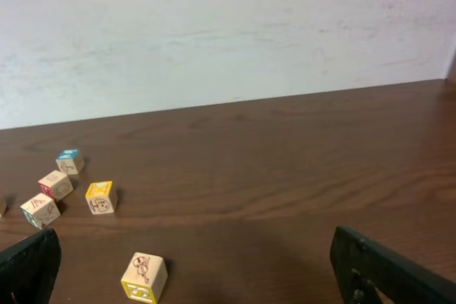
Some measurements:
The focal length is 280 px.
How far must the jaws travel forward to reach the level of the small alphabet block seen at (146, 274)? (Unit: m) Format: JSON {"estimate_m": 0.103}
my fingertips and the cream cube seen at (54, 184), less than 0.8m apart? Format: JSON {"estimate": true}
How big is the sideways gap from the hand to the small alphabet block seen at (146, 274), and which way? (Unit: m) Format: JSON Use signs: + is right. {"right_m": -0.039}
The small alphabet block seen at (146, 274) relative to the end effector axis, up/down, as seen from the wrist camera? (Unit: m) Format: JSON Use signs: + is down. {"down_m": 0.130}
